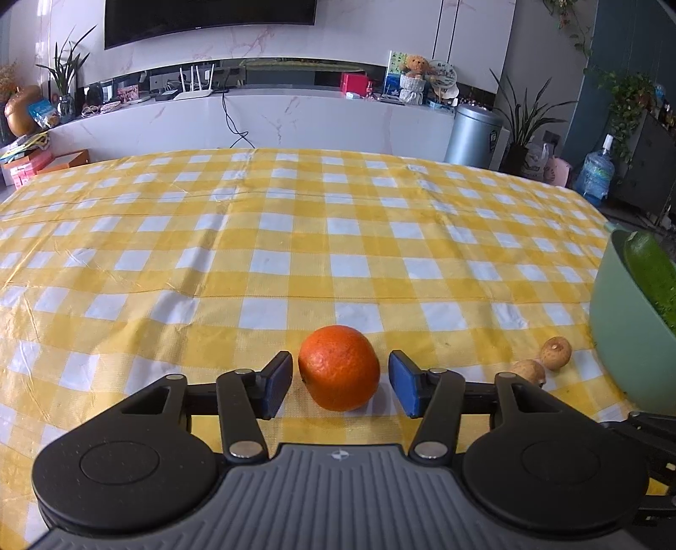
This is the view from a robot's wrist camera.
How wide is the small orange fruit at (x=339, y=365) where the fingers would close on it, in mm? 36 mm
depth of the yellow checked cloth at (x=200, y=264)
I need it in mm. 234 mm
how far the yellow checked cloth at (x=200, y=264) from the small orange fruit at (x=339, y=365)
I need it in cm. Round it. 16 cm
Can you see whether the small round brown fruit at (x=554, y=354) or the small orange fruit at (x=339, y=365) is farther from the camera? The small round brown fruit
